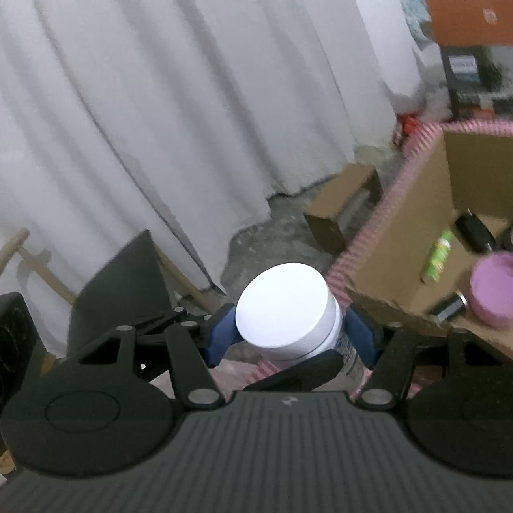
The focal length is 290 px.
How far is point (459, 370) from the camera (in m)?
0.062
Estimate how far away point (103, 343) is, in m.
0.073
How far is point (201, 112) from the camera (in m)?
1.006
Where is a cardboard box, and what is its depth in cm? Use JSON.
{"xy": [504, 177], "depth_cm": 25.9}
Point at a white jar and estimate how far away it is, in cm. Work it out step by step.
Position in the image: (289, 316)
Endpoints: (264, 357), (341, 312)
Apparent span = sqrt((341 - 264)**2 + (357 - 312)**2) = 89 px
Actual span ~ 3.7 cm
Distance from the camera = focal length * actual span / apparent span = 290 * 3.7 / 89 = 12.1 cm
